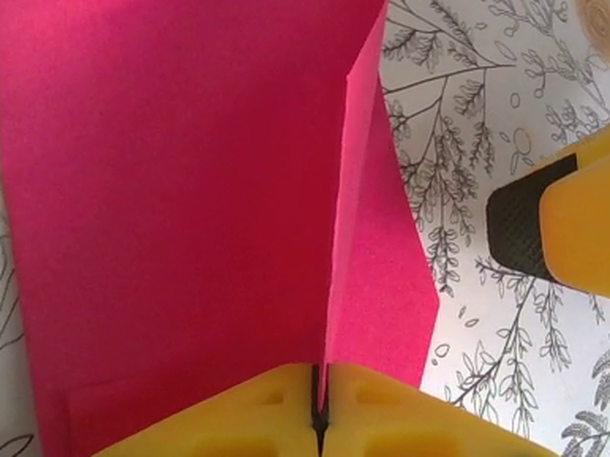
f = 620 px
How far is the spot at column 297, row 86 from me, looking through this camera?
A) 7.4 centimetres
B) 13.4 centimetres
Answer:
B) 13.4 centimetres
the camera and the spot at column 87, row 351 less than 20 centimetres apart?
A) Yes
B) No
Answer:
A) Yes
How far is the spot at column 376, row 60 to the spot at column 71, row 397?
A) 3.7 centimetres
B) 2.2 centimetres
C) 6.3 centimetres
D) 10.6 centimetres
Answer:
D) 10.6 centimetres
